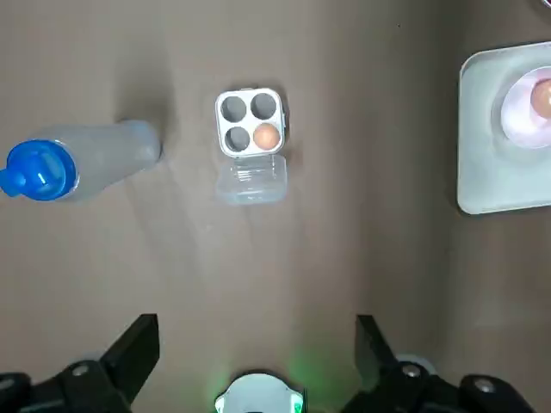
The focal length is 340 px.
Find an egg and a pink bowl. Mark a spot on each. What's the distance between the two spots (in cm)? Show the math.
Egg: at (266, 138), depth ≈ 52.0 cm
Pink bowl: at (523, 111), depth ≈ 53.9 cm
Difference across the image ≈ 42.1 cm
Depth difference = 53.9 − 52.0 = 1.9 cm
Straight-line distance = √(difference across the image² + depth difference²) = √(42.1² + 1.9²) = 42.1 cm
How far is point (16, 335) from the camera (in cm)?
68.5
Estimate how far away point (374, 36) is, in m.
0.52
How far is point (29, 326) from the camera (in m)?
0.68
